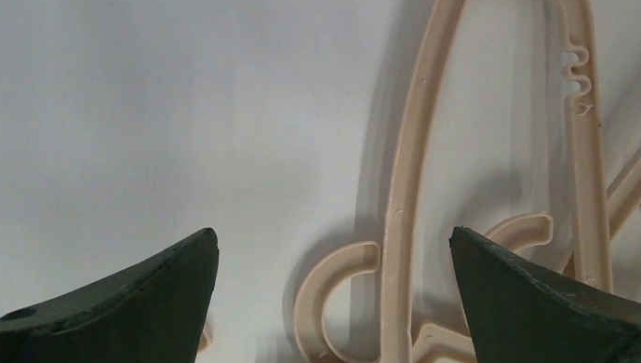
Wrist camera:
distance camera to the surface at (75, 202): 19.8 cm
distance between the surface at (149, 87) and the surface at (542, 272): 18.5 cm
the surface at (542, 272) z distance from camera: 9.7 cm
